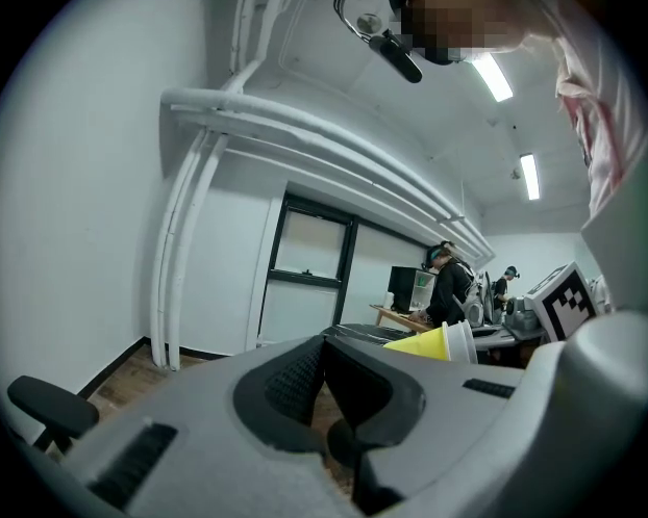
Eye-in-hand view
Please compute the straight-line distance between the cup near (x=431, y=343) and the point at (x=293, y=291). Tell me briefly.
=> Roughly 1655 millimetres in a straight line.
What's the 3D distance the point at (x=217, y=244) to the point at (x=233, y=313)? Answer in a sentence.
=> It's about 599 millimetres.
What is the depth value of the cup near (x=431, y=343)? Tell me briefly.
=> 139 millimetres.
